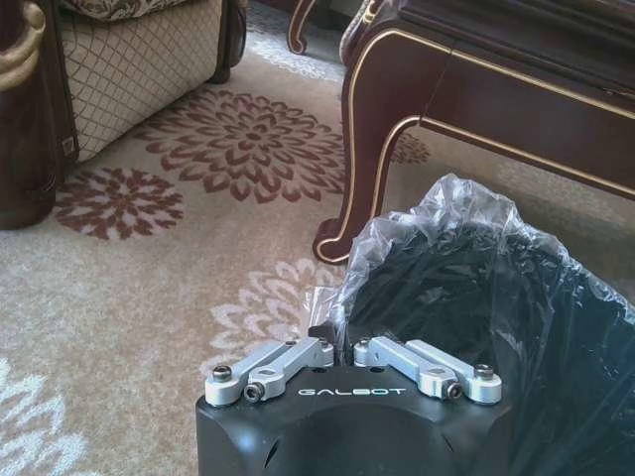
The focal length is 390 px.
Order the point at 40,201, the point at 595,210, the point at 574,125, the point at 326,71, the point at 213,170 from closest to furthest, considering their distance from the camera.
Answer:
the point at 574,125, the point at 40,201, the point at 213,170, the point at 595,210, the point at 326,71

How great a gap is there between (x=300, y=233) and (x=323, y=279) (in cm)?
12.5

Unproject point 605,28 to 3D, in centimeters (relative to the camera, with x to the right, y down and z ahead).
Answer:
(31.8, -23.9, 43.2)

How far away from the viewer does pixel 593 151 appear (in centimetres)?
53.2

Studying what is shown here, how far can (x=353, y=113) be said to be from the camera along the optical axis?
56.3cm

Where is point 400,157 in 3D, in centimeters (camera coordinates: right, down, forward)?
(24.6, -26.1, 118.8)

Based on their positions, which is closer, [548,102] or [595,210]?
[548,102]

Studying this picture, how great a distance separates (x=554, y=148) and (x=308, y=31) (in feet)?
6.063

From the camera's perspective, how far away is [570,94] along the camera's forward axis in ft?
1.622

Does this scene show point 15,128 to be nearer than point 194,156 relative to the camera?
Yes

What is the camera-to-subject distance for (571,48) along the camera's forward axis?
0.460 meters

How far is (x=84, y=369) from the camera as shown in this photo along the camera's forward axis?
0.472 m

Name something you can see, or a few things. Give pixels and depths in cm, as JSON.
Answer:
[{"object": "table leg", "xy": [368, 149], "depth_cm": 59.2}]

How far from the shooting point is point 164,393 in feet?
1.567

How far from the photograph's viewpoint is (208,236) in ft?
2.315

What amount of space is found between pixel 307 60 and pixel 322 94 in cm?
36.1

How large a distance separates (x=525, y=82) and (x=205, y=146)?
2.264ft

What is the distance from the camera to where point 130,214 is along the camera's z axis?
0.692m
